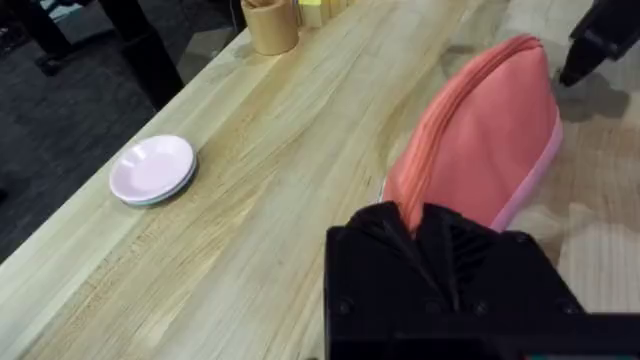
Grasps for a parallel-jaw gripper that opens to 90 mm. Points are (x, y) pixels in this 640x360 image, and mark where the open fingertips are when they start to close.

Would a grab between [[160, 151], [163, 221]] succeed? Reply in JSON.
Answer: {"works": false, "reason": "finger_hits_object"}

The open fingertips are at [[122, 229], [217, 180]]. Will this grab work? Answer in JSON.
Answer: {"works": false, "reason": "slips"}

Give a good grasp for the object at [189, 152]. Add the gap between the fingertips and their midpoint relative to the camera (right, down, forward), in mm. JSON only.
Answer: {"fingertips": [[115, 203], [199, 149]], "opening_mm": 90, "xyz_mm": [-152, -8, 349]}

